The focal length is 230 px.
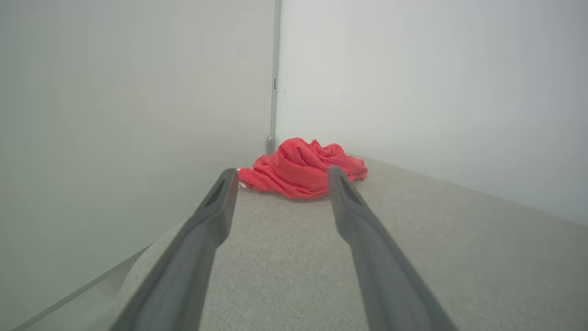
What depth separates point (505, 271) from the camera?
0.258 meters

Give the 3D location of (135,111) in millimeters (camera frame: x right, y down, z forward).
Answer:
(-313, -92, 439)

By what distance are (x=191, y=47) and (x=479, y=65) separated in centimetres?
69.4

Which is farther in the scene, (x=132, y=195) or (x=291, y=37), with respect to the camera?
(x=291, y=37)

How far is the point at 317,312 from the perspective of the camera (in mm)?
224

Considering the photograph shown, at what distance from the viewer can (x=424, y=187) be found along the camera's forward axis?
1.402ft

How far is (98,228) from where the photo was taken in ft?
1.361

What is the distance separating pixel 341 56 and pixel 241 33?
308 millimetres

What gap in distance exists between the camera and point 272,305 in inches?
9.05

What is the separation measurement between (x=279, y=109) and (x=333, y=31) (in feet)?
1.115

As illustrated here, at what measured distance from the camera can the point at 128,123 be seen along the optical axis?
1.414 feet

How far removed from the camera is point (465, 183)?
24.77 inches

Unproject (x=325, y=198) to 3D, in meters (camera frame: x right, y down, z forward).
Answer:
(0.053, 0.069, 0.379)

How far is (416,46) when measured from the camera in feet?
1.934

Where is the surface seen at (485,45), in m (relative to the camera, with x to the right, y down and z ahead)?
(0.457, -0.267, 0.513)

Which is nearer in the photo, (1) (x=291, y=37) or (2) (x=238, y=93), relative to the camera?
(2) (x=238, y=93)

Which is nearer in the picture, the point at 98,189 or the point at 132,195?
the point at 98,189

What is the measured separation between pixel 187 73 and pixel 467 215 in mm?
629

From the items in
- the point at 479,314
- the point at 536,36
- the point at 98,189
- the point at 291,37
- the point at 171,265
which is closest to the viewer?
the point at 171,265

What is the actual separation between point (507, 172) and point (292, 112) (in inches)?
26.62

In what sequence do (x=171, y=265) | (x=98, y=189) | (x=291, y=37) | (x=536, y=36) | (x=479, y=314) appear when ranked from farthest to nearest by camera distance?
(x=291, y=37) > (x=536, y=36) > (x=98, y=189) > (x=479, y=314) > (x=171, y=265)

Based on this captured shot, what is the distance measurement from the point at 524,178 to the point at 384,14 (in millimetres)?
566

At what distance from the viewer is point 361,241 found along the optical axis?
6.9 cm
